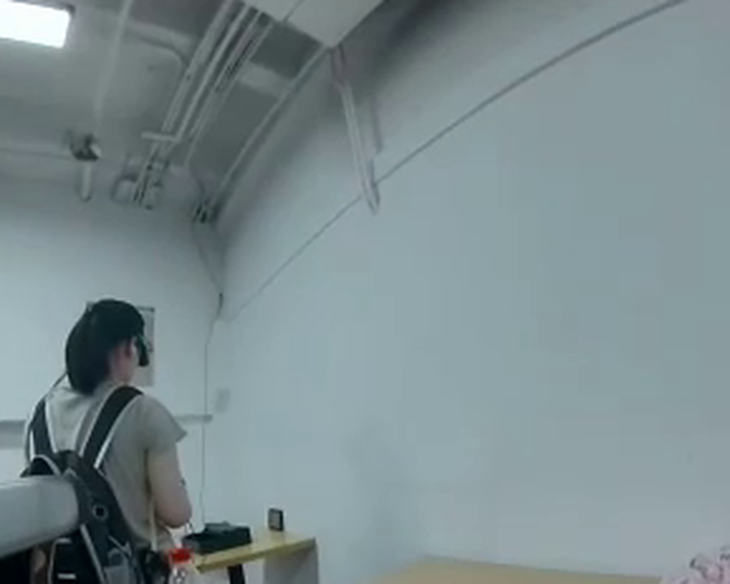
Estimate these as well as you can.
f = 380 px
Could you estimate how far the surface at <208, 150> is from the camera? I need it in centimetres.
approx. 270.1cm
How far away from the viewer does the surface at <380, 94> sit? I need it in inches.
approx. 72.7in
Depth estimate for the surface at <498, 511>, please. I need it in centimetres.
approx. 89.3cm
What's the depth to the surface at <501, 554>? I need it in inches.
approx. 33.3in
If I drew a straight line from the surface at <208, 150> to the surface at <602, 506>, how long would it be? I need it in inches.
approx. 118.1in
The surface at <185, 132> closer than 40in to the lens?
no
